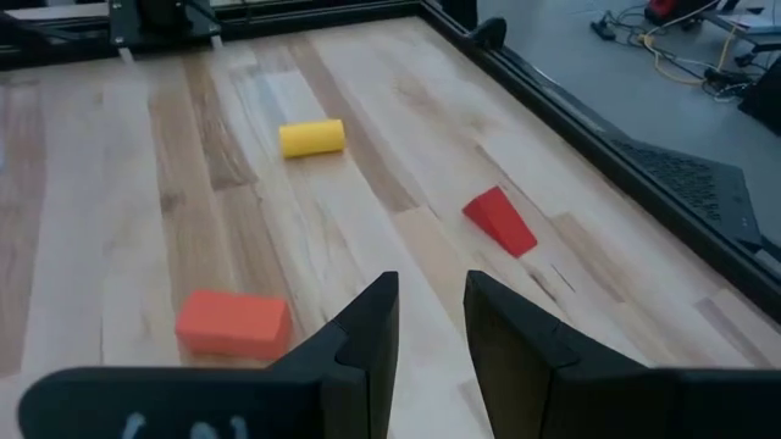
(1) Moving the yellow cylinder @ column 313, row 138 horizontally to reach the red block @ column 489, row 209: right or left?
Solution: right
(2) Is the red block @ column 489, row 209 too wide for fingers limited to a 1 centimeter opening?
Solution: yes
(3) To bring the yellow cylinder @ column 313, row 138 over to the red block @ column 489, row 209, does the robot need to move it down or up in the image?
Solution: down
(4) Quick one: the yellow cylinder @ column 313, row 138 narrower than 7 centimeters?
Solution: yes
